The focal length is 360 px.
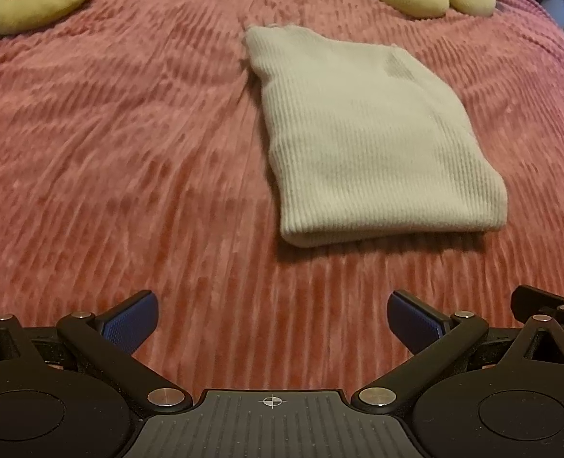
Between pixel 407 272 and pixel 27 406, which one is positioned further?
pixel 407 272

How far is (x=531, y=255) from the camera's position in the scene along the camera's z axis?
27.8cm

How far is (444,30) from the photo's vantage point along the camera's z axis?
1.635ft

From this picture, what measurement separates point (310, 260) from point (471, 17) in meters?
0.62

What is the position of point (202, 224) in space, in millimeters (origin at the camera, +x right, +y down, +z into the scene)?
(-62, -3, 275)

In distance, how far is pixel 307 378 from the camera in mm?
220

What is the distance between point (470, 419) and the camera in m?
0.05

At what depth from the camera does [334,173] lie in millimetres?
262

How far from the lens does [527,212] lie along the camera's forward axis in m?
0.30

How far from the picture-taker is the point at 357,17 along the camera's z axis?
481 millimetres

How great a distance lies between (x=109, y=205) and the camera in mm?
281

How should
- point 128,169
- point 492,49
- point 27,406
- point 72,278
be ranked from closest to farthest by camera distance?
1. point 27,406
2. point 72,278
3. point 128,169
4. point 492,49

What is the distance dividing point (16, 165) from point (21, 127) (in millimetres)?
66

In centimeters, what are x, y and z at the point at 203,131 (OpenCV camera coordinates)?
(-7.5, -9.3, 32.9)

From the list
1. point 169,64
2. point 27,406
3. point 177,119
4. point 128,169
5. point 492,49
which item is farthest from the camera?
point 492,49

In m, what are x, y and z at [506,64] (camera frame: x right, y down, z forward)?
(0.363, -0.256, 0.448)

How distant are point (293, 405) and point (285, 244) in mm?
206

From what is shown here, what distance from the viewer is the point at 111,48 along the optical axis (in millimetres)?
400

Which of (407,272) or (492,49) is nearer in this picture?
(407,272)

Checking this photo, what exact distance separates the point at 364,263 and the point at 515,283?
14.5 centimetres

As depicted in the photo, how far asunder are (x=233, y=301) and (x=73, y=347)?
16.7cm

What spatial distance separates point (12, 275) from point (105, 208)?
103 mm

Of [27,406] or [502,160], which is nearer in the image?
[27,406]
